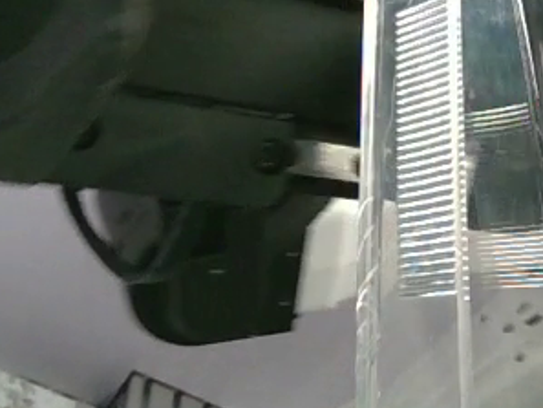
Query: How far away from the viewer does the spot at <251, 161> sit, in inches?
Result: Its depth is about 6.8 inches.
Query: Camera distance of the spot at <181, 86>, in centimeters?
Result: It's roughly 16.9 centimeters from the lens.
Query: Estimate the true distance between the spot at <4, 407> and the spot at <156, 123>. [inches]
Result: roughly 20.8 inches
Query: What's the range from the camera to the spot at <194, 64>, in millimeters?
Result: 170 millimeters or so.
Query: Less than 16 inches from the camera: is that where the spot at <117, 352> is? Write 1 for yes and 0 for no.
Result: 0
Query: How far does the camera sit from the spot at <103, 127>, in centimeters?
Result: The depth is 16.0 centimeters.
